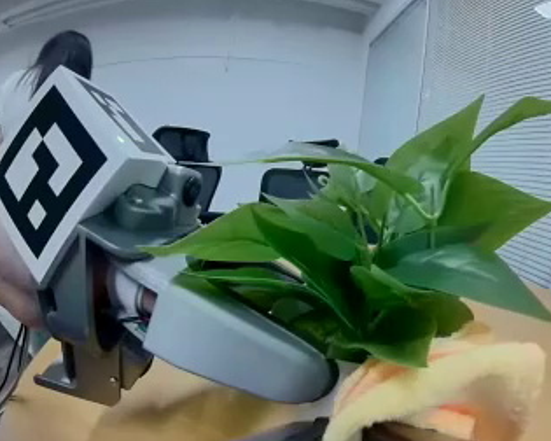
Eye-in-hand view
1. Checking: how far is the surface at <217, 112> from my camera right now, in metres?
around 2.73 m
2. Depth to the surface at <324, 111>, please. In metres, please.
around 2.69 m
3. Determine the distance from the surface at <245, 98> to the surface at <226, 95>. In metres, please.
around 0.19 m
